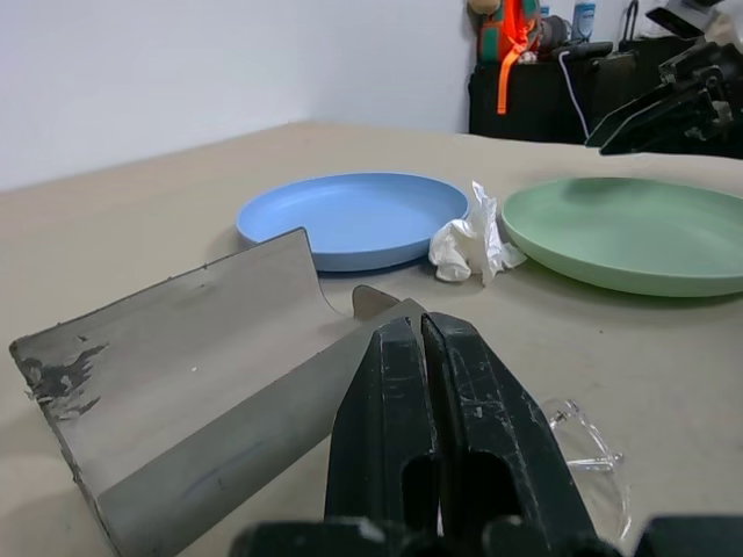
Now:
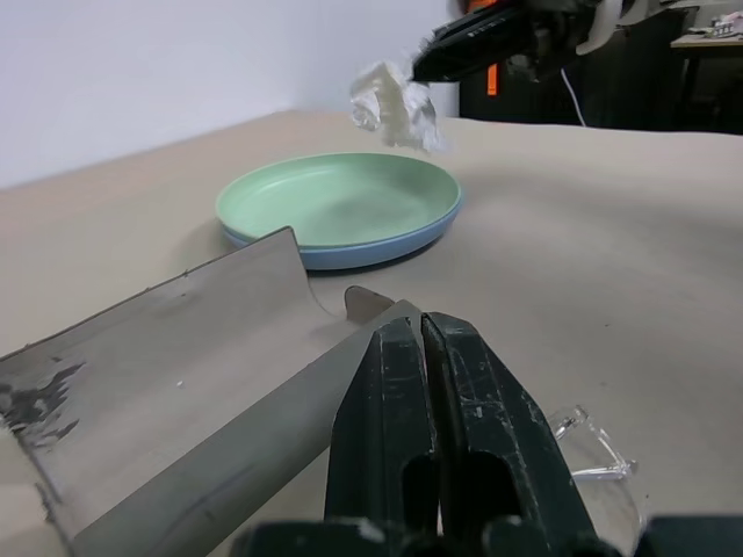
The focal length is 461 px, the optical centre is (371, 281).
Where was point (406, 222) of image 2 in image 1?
[414, 230]
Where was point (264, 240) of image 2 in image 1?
[279, 239]
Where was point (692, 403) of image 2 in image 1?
[679, 404]
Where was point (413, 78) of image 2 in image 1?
moved
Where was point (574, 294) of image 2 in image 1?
[572, 302]
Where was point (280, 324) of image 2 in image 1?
[291, 319]
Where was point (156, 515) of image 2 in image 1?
[176, 477]
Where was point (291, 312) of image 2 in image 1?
[302, 308]
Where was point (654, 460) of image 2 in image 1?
[640, 454]
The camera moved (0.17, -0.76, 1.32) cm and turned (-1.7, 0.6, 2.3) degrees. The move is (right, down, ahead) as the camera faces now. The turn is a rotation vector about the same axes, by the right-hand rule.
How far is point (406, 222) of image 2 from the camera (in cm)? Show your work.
Same point in image 1: (414, 230)
Lens distortion: small
Without the rotation = (414, 230) rotated by (1.7, -0.6, -2.3) degrees = (407, 215)
Disparity in y = 215 - 222 = -7 px, too small to triangulate
Estimated depth ≈ 36.2 cm
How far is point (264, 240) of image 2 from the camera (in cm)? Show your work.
Same point in image 1: (279, 239)
Lens distortion: small
Without the rotation = (279, 239) rotated by (1.7, -0.6, -2.3) degrees = (272, 229)
Disparity in y = 229 - 240 = -11 px
Pixels from centre = 229 - 281 = -52 px
Depth = (focal length · move down - pixels from centre · move ahead) / disparity = (461 · (-0.76) - (-52) · 1.32) / (-11) = (-350.36 - (-68.64)) / (-11) = -281.72 / (-11) = 25.6 cm
